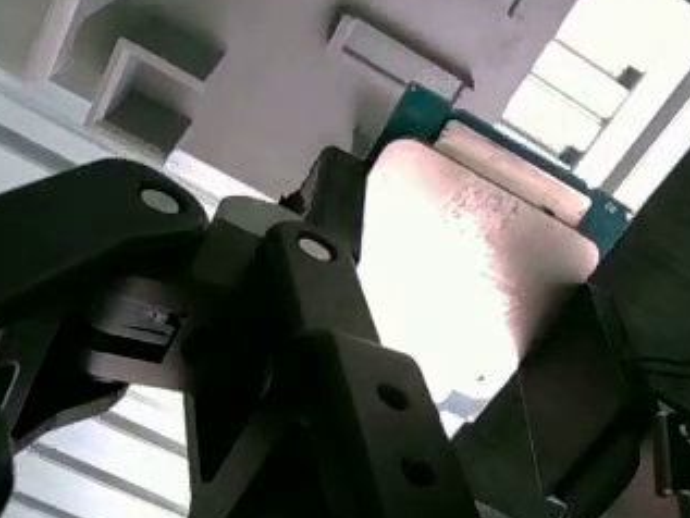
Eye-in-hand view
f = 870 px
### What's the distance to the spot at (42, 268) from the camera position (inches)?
3.6

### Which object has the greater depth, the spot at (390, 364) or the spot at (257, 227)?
spot at (257, 227)

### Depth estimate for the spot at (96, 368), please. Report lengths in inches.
4.3

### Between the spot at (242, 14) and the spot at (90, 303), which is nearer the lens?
spot at (90, 303)

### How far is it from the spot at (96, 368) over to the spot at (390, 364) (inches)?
1.5

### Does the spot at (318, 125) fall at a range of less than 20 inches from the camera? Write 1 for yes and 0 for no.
1

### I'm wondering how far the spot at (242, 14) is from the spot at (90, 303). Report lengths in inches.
10.2

